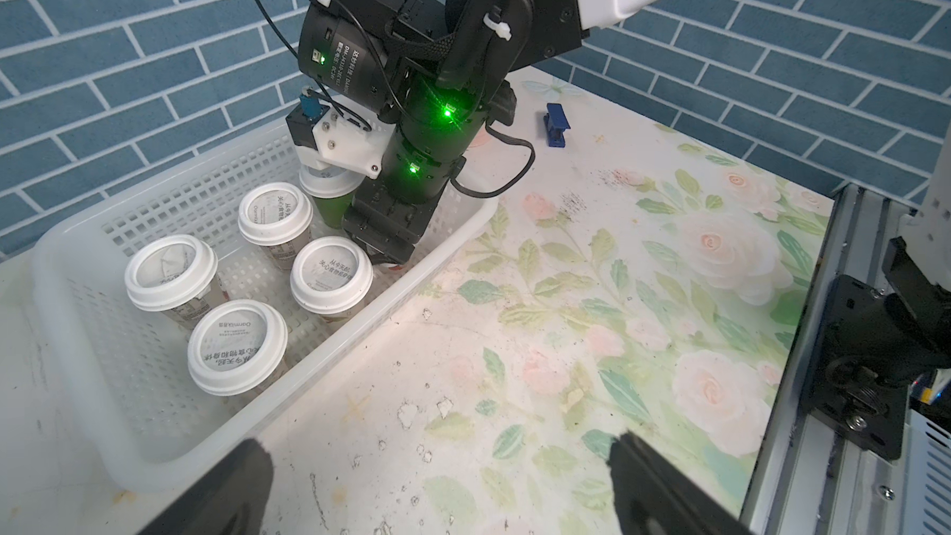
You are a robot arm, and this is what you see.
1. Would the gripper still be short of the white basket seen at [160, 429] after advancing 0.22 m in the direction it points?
No
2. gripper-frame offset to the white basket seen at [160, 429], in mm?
left by 197, down by 139, forward by 106
